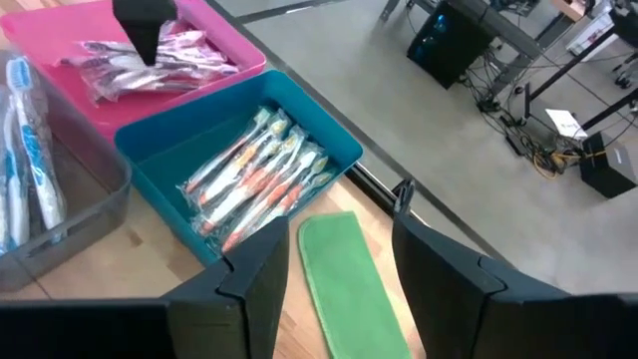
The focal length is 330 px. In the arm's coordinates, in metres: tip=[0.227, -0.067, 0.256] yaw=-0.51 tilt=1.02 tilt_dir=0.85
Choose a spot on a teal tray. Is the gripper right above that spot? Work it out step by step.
Teal tray: at (169, 143)
Where the gripper would land: (240, 350)
Error right in the picture ~ -0.122 m
Error up in the picture ~ 0.222 m
Picture right, in the arm's axes = (cos(yaw), sin(yaw)) = (cos(-0.51), sin(-0.51)) = (0.873, -0.488)
Picture up, in the arm's axes = (-sin(yaw), cos(yaw)) = (0.488, 0.873)
Move = error right * picture right + error up * picture up = -0.122 * (0.873, -0.488) + 0.222 * (0.488, 0.873) = (0.002, 0.253) m
Goal = tip + move = (0.227, -0.067) + (0.002, 0.253) = (0.229, 0.186) m
Length of the move = sqrt(0.002**2 + 0.253**2) = 0.253 m
Lined up (within 0.02 m)? 0.253 >= 0.02, so no
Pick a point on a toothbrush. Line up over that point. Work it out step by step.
Toothbrush: at (18, 74)
Where the gripper would land: (240, 350)
Error right in the picture ~ -0.251 m
Error up in the picture ~ 0.207 m
Picture right, in the arm's axes = (cos(yaw), sin(yaw)) = (cos(-0.51), sin(-0.51)) = (0.873, -0.488)
Picture up, in the arm's axes = (-sin(yaw), cos(yaw)) = (0.488, 0.873)
Move = error right * picture right + error up * picture up = -0.251 * (0.873, -0.488) + 0.207 * (0.488, 0.873) = (-0.118, 0.303) m
Goal = tip + move = (0.227, -0.067) + (-0.118, 0.303) = (0.109, 0.236) m
Length of the move = sqrt((-0.118)**2 + 0.303**2) = 0.325 m
Lined up before the move (within 0.02 m)? 0.325 >= 0.02, so no
